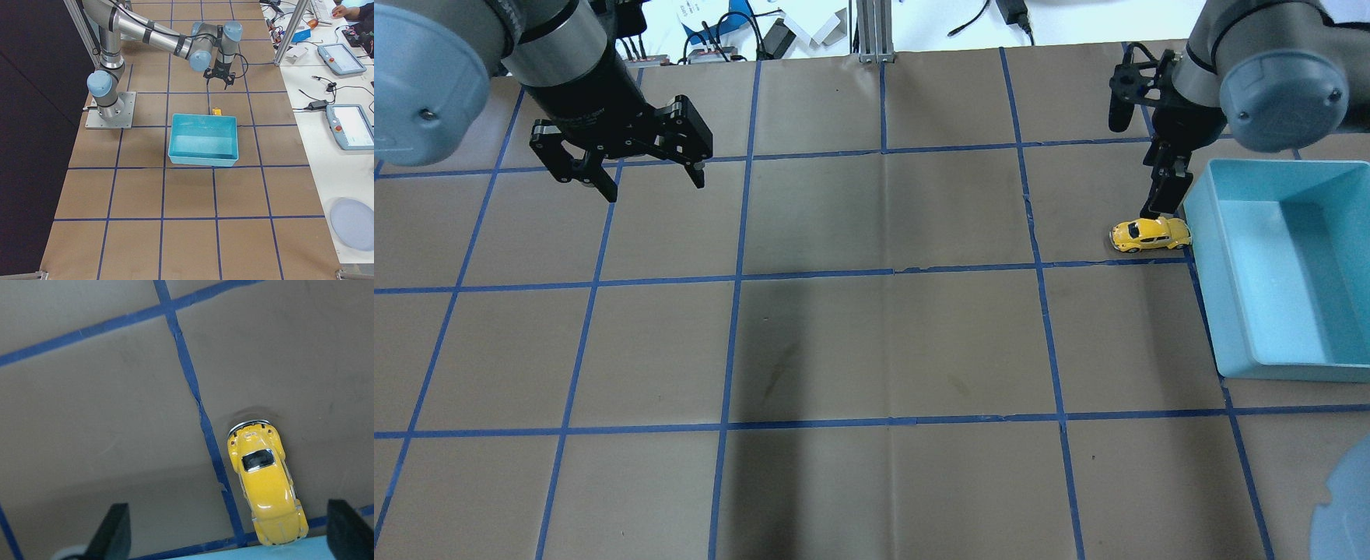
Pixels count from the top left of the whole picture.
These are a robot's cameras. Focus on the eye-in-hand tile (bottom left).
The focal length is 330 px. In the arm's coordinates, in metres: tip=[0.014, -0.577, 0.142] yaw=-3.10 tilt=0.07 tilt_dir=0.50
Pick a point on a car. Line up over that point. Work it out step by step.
Car: pixel (265, 484)
Spot straight below the gripper: (225, 431)
Offset right in the image ~ 0.033 m
Offset up in the image ~ -0.035 m
Image right, in the arm's axes = (cos(yaw), sin(yaw)) = (cos(-3.10), sin(-3.10)) = (-0.999, -0.042)
Image up, in the arm's axes = (-sin(yaw), cos(yaw)) = (0.042, -0.999)
Move = offset right * image right + offset up * image up = 0.033 * (-0.999, -0.042) + (-0.035) * (0.042, -0.999) = (-0.034, 0.034) m
Goal = tip + move = (0.014, -0.577) + (-0.034, 0.034) = (-0.020, -0.543) m
Distance to move = sqrt((-0.034)**2 + 0.034**2) = 0.048 m
Lined up before the move (within 0.02 m)? 0.048 >= 0.02, so no
